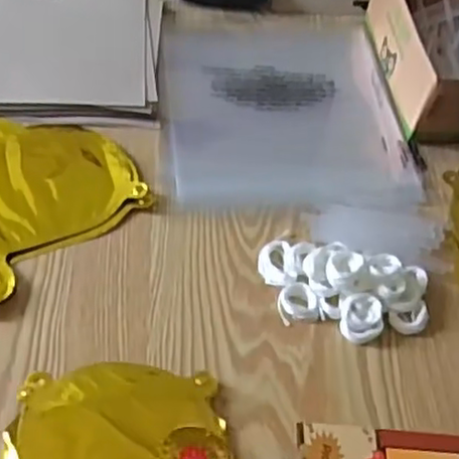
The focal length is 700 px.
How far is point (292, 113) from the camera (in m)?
0.628
